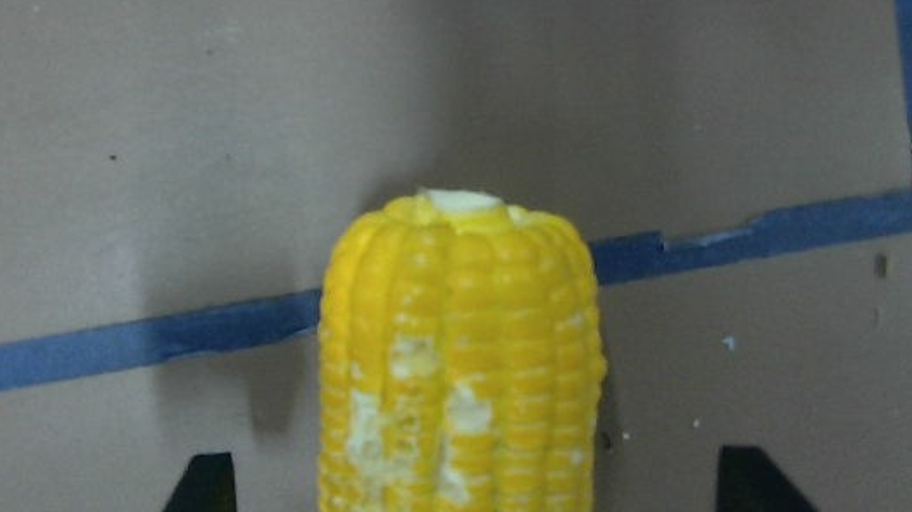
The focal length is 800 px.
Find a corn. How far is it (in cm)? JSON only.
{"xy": [462, 366], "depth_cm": 12.2}
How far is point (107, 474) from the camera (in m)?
0.17
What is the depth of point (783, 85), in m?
0.17
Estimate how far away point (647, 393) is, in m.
0.17
